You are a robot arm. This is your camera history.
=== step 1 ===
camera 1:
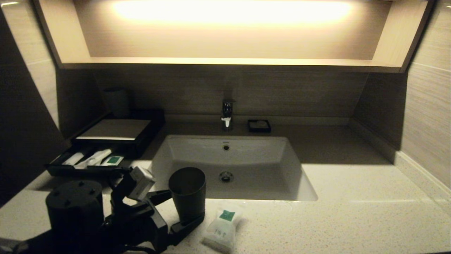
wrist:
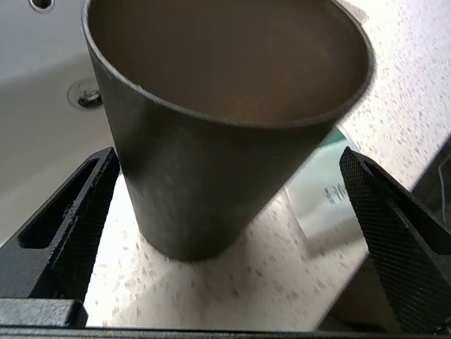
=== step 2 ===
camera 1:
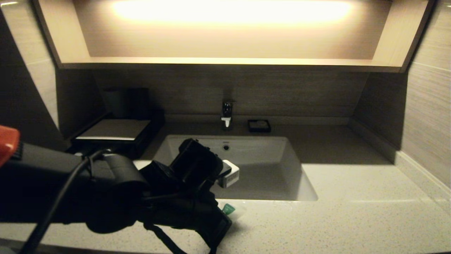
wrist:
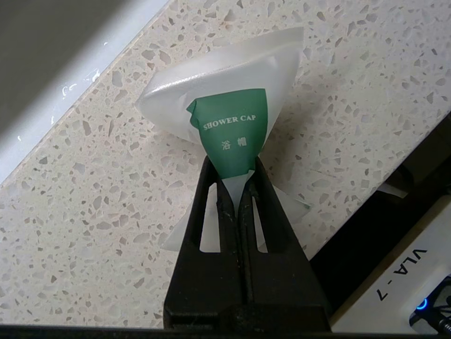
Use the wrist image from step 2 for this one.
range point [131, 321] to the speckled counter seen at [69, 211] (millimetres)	59
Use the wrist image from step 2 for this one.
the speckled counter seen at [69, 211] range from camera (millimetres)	132
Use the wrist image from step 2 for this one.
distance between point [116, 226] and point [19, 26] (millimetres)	226
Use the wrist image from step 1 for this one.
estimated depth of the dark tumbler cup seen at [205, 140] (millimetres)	66
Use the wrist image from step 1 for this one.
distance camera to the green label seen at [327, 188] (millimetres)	176
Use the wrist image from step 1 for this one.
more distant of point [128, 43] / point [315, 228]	point [315, 228]
